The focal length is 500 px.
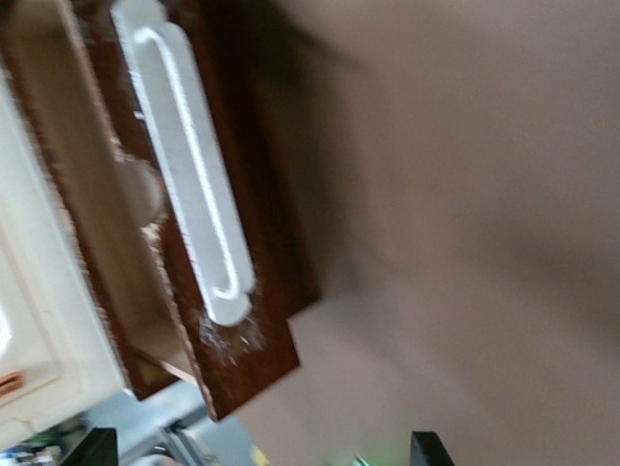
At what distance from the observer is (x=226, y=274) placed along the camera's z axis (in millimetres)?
318

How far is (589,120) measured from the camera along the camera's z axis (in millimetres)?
269

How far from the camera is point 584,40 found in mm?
258

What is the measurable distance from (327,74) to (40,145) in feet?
0.740

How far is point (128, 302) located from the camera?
0.405 m

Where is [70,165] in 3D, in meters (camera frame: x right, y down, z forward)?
(-0.183, -0.051, 0.376)

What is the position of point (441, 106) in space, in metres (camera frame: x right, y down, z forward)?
(0.087, -0.083, 0.335)

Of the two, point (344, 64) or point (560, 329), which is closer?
point (560, 329)

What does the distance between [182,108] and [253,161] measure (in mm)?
194

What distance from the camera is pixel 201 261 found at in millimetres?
309

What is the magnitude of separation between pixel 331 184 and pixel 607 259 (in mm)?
230

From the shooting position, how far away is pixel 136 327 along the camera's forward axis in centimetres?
41.0

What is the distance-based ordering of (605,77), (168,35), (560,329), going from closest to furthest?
(605,77) < (168,35) < (560,329)

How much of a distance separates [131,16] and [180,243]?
0.135 meters

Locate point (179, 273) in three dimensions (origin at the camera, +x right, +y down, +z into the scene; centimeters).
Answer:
(-8.3, 2.6, 31.1)

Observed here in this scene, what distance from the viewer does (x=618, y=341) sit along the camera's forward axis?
300 mm

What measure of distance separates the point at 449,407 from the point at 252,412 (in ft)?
1.553

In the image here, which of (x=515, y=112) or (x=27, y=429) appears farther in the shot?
(x=27, y=429)

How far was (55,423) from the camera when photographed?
0.383 m

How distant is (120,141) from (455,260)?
247 mm

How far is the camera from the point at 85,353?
15.58 inches

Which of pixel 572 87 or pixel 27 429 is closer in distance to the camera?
pixel 572 87

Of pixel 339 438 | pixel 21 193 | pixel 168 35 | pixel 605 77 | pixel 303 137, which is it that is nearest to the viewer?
pixel 605 77
